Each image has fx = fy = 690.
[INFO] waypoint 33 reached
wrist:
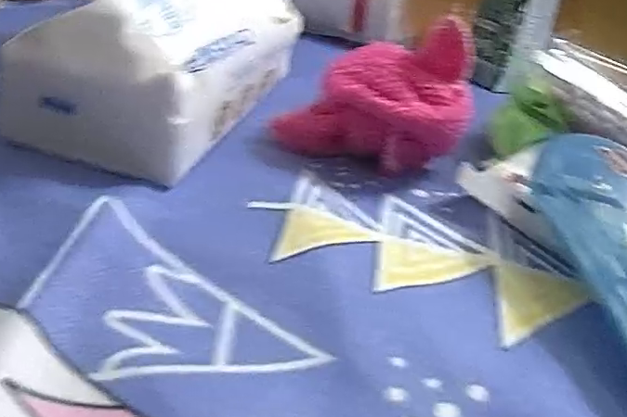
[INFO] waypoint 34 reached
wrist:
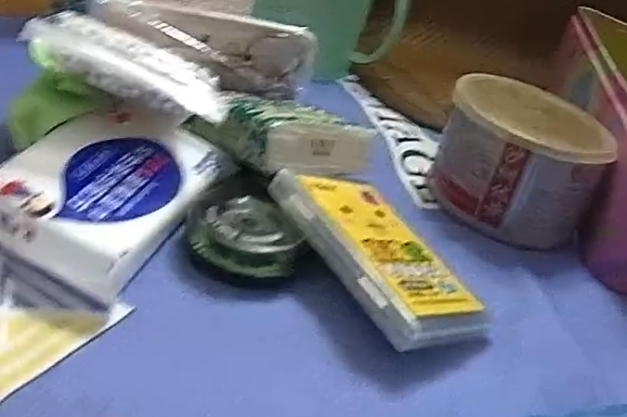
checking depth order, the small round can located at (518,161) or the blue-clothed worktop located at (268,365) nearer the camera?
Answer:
The blue-clothed worktop.
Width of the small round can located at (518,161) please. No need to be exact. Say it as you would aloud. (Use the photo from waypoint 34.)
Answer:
Eight centimetres.
